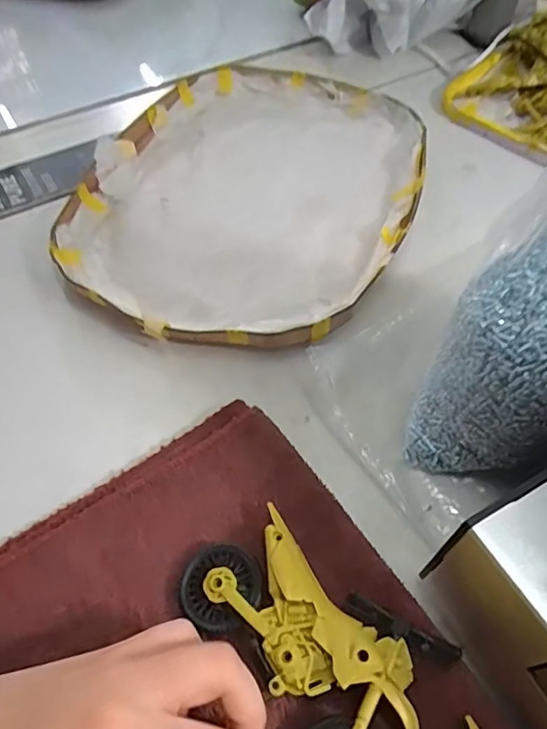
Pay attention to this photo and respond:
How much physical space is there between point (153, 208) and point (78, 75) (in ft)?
2.00

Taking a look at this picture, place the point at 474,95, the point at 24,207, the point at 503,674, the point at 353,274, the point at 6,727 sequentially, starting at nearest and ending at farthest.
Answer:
the point at 6,727 < the point at 503,674 < the point at 353,274 < the point at 24,207 < the point at 474,95

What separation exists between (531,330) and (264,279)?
0.18m

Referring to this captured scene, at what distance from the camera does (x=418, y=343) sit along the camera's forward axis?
12.17 inches

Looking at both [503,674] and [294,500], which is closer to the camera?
[503,674]

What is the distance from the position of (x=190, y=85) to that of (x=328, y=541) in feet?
1.35

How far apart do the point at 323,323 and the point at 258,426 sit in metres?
0.07

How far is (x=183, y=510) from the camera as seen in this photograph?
0.26 meters

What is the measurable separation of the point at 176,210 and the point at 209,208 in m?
0.03

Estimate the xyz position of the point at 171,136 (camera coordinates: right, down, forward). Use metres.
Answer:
(-0.087, -0.195, 0.447)

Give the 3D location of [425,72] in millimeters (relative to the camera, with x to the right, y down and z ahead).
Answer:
(151, -291, 520)

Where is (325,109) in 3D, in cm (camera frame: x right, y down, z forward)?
(4.6, -22.6, 46.4)

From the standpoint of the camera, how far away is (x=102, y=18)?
25.84 inches

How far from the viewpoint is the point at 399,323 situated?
0.31 m

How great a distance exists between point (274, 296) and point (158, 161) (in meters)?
0.18

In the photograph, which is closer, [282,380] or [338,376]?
[338,376]

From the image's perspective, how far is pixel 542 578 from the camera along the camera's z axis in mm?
174

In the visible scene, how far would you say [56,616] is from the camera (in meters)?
0.24

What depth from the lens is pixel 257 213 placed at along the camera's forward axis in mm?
392

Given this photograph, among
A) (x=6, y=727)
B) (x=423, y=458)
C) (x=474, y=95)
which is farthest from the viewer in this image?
(x=474, y=95)

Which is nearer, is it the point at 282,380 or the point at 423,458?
the point at 423,458

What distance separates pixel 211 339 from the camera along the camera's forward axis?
312 millimetres

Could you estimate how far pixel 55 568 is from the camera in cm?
24.6
